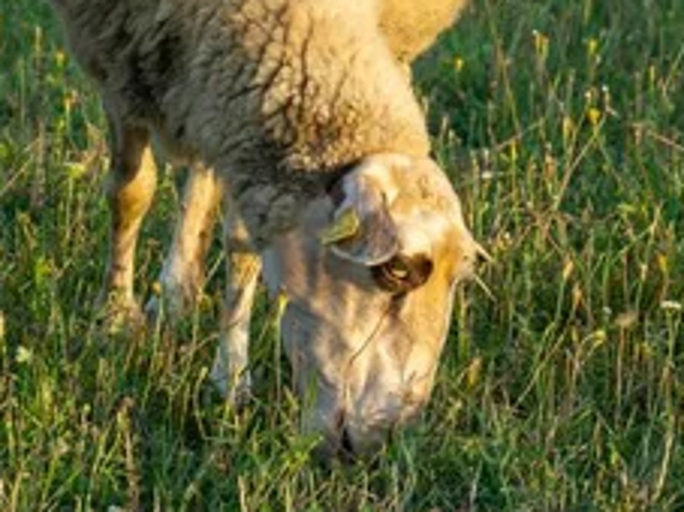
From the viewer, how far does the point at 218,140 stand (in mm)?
8859

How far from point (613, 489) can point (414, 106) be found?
99 centimetres

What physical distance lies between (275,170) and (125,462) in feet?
2.59

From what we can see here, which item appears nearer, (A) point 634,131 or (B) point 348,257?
(B) point 348,257

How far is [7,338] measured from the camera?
9.16 m

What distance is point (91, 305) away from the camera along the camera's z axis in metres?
9.62

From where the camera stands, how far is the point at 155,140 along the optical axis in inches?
381

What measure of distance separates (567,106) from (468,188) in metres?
0.78

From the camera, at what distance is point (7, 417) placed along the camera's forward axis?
8.22 metres

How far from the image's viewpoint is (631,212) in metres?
10.1

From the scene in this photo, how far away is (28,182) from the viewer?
10602 millimetres

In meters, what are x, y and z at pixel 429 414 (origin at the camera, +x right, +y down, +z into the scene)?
(0.17, 0.30, 8.65)

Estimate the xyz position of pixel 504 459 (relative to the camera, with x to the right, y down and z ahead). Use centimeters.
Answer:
(29, 37, 825)

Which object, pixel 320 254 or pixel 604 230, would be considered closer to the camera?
pixel 320 254

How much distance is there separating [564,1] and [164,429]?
4.53 m

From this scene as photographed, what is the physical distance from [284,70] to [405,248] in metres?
0.72

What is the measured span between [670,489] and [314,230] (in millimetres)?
829

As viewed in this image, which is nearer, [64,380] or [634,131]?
[64,380]

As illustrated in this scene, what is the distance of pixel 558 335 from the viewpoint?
9287 millimetres

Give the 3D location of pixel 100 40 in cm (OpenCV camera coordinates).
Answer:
(-50, -45, 947)

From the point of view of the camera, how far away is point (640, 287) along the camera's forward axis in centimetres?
951
